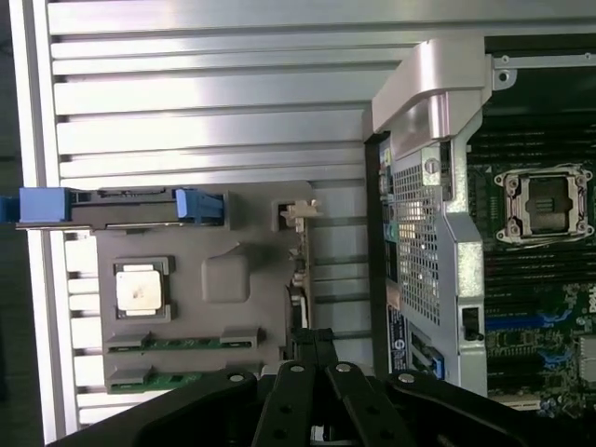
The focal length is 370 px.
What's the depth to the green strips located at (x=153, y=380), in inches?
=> 14.1
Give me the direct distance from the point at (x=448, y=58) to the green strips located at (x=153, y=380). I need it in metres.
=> 0.369
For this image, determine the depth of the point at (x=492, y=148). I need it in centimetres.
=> 36.3
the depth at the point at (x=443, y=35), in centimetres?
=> 37.6
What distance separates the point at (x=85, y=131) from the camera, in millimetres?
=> 369
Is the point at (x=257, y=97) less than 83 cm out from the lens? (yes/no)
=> Yes
